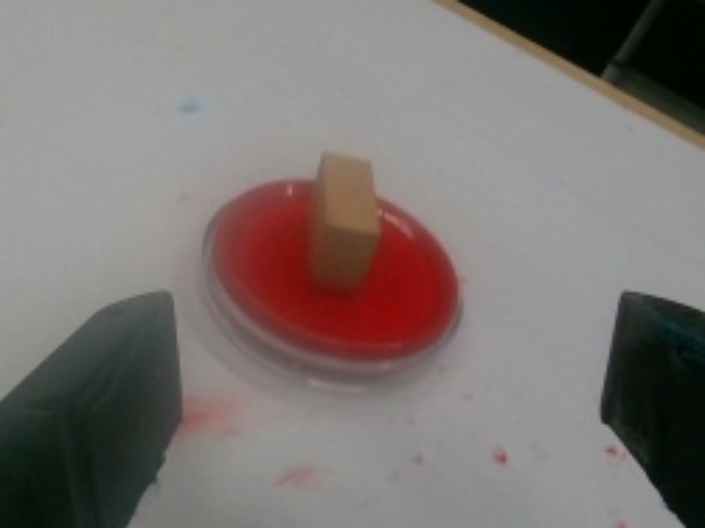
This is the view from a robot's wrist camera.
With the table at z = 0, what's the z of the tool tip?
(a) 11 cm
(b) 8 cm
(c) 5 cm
(c) 5 cm
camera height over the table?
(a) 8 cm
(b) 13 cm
(b) 13 cm
